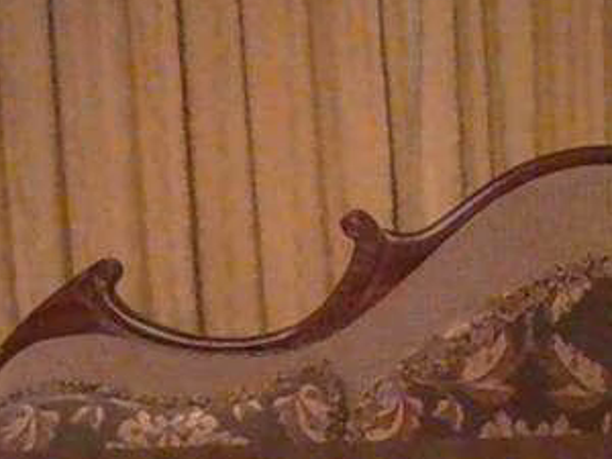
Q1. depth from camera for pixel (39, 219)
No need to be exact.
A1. Estimated at 233 centimeters.

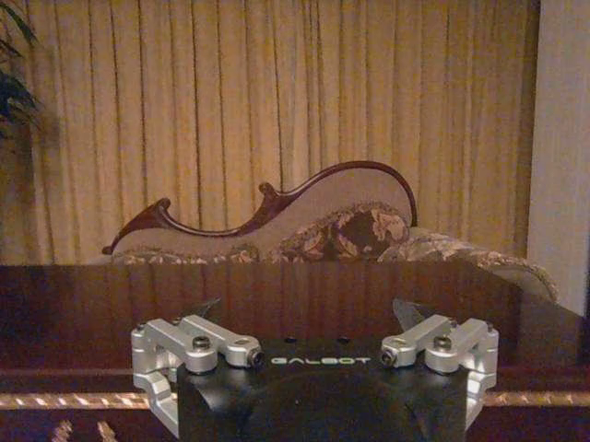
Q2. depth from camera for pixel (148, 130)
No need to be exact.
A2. Estimated at 240 centimeters.

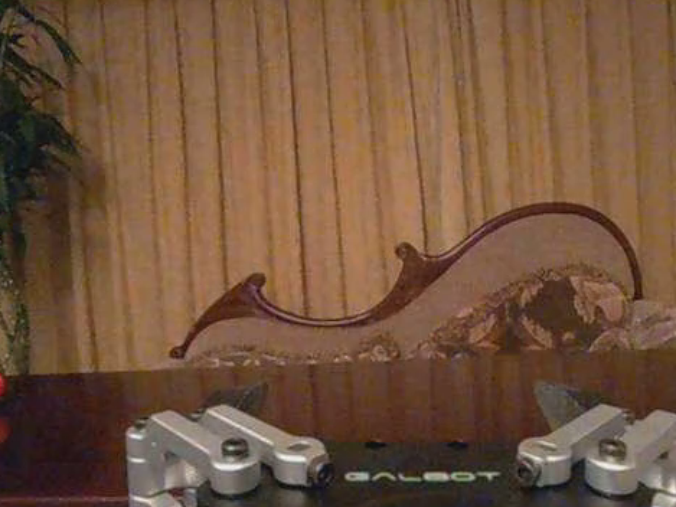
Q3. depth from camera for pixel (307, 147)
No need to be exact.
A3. Estimated at 258 centimeters.

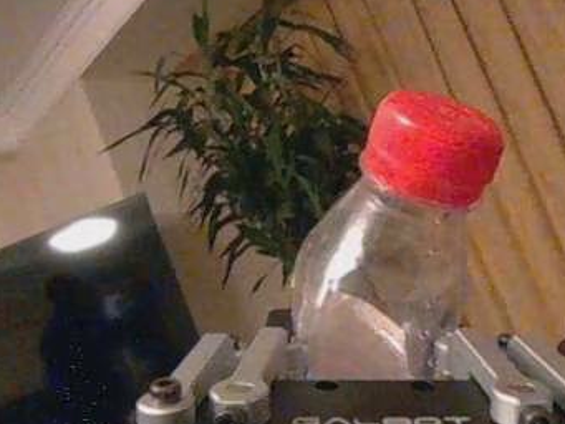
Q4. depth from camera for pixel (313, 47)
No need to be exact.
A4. Estimated at 283 centimeters.

